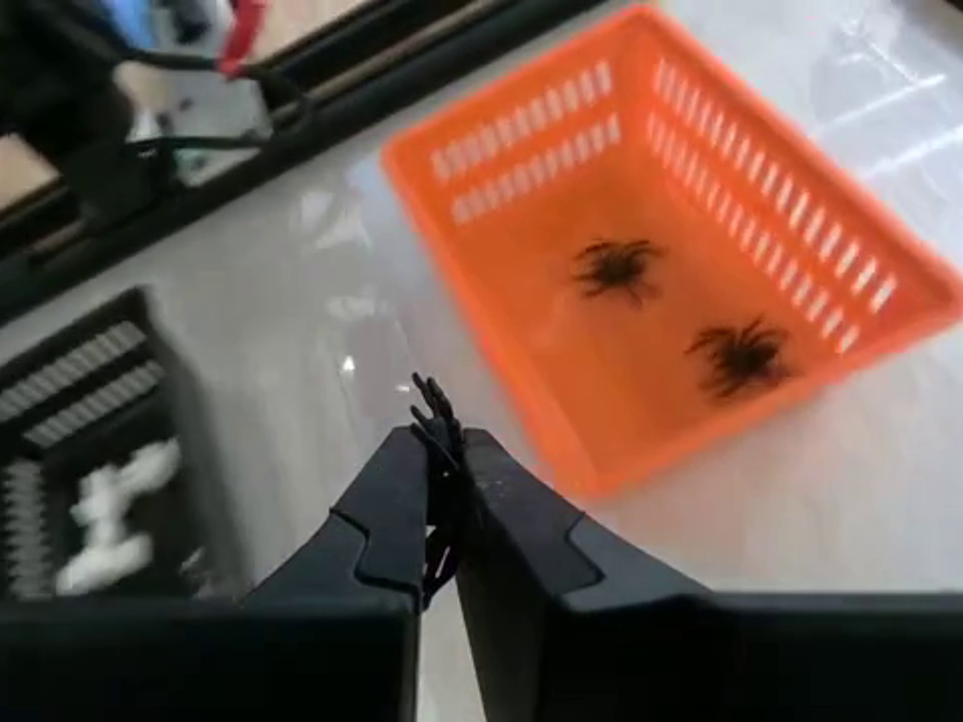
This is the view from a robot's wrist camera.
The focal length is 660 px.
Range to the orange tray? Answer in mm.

236

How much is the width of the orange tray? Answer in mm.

110

